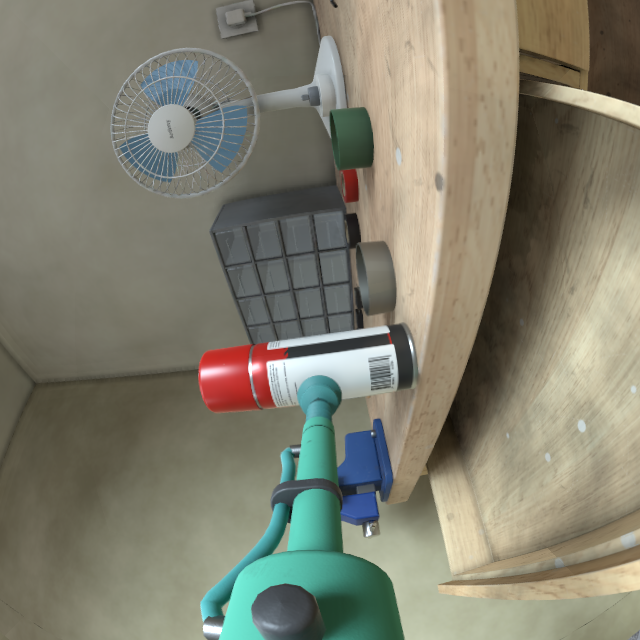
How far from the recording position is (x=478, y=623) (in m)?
0.43

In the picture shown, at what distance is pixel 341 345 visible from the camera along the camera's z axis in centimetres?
27.2

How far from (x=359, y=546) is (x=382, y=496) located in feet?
0.90

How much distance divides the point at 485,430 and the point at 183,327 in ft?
3.17

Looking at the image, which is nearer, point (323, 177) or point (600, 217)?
point (600, 217)

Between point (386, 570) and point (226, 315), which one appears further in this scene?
point (226, 315)

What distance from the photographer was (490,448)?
42.0cm

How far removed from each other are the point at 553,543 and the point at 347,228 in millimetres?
546

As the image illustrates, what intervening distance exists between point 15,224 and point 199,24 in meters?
0.86

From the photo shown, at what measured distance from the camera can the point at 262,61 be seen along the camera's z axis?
51.9cm

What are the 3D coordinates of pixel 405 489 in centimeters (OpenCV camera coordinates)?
(16.3, 32.4, 52.1)

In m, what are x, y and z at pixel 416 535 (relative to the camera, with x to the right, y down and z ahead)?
(0.251, 0.561, 0.651)

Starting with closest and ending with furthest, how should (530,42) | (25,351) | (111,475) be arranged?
(530,42) → (111,475) → (25,351)

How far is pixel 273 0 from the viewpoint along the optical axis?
416 millimetres

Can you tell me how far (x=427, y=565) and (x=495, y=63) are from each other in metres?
0.91

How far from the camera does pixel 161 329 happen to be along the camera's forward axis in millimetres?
1024

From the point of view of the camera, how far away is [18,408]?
103.6 cm

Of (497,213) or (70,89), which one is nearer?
(497,213)

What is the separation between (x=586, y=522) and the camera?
0.18 m

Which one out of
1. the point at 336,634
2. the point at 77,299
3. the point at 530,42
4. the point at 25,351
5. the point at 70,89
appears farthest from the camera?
the point at 25,351

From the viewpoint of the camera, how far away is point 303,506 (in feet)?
0.31

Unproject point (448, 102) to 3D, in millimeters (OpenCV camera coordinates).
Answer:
(64, -109, 120)

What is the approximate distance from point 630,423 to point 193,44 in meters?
0.94
